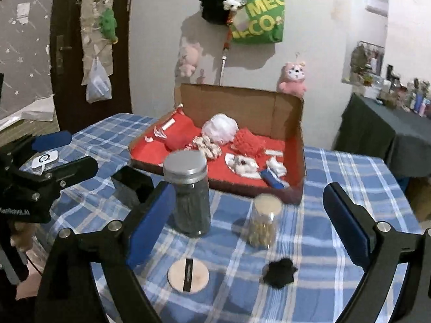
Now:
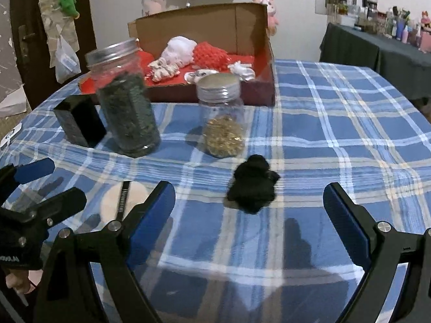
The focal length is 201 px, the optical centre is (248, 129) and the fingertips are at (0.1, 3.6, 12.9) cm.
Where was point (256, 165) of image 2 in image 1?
[285, 264]
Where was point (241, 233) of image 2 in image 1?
[269, 300]
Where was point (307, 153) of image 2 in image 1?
[317, 251]
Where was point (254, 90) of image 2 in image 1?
[287, 195]
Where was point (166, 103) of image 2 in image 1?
[214, 190]
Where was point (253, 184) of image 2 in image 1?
[280, 273]
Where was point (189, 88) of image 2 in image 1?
[236, 185]
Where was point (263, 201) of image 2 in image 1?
[285, 283]
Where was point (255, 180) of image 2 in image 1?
[282, 271]
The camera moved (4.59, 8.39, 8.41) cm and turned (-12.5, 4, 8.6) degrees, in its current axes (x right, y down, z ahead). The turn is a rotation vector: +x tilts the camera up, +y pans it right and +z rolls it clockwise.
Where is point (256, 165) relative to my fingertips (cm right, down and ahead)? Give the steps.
Match in image 1: (285, 264)
Lens distortion: too large to triangulate
Depth by eye: about 15.5 cm
Right of the camera = (x - centre x) * depth / focal length = (256 - 248) * 15.5 / 201 = 0.6 cm
Down from the camera = (y - centre y) * depth / focal length = (165 - 129) * 15.5 / 201 = 2.8 cm
From the fingertips = (right, down, depth) - fingertips = (0.6, 2.8, 15.5) - (0.1, 3.6, 12.9) = (0.5, -0.8, 2.6) cm
Would the fingertips close on that exact spot? no
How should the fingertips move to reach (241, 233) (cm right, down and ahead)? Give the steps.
Match in image 1: (269, 300)
Lens distortion: too large to triangulate
Depth by eye: about 13.8 cm
Right of the camera: about -0.5 cm
Down from the camera: about 7.9 cm
From the fingertips = (right, down, depth) - fingertips = (-0.5, 7.9, 13.8) - (0.1, 3.6, 12.9) = (-0.6, 4.3, 0.9) cm
Would the fingertips close on that exact spot? no
